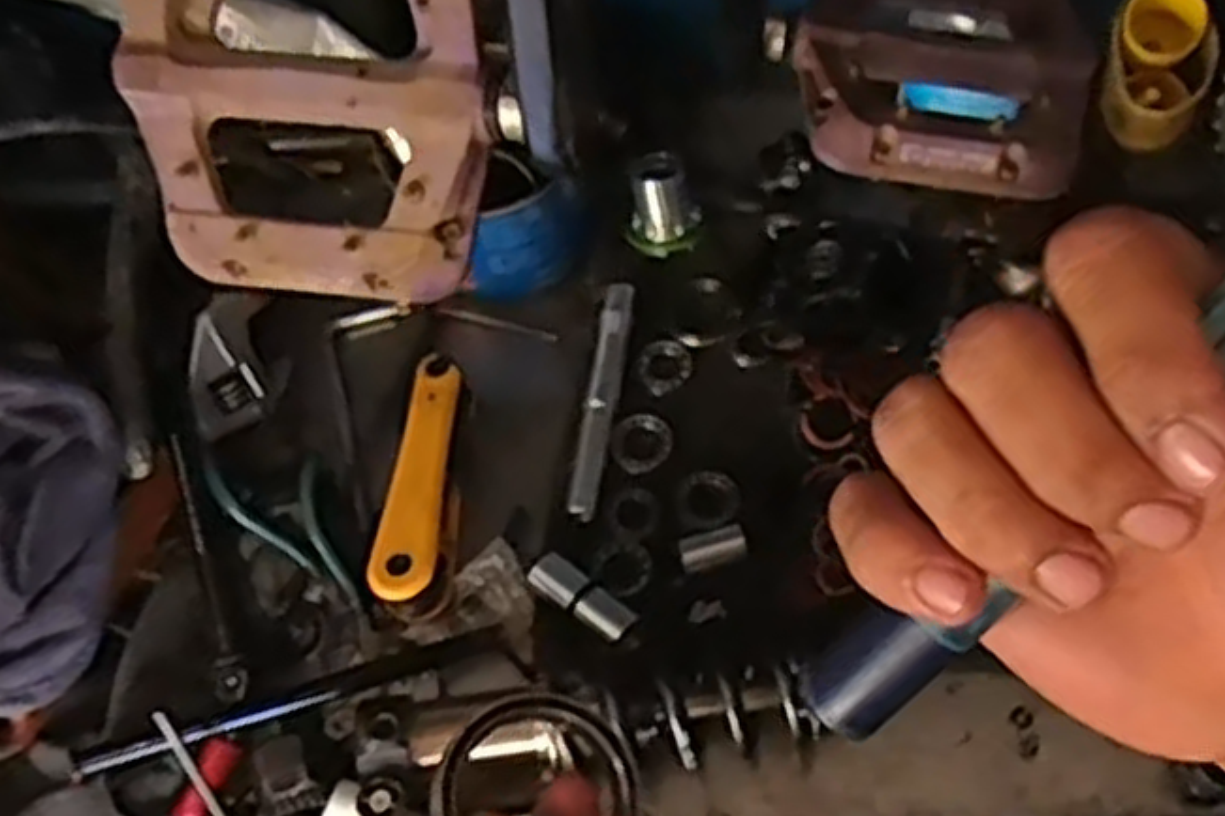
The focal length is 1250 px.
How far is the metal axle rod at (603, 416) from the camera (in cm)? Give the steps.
Edges: (624, 282), (578, 520)
Physical size across the view ≈ 12.5 cm
Apparent size = sqrt((624 - 578)^2 + (520 - 282)^2) = 242 px
Distance from the camera = focal length * physical size / apparent size = 1250 * 12.5 / 242 = 64.6 cm
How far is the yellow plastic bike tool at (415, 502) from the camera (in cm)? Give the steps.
Edges: (441, 353), (398, 615)
Physical size across the view ≈ 12.8 cm
Apparent size = sqrt((441 - 398)^2 + (615 - 353)^2) = 266 px
Distance from the camera = focal length * physical size / apparent size = 1250 * 12.8 / 266 = 60.2 cm
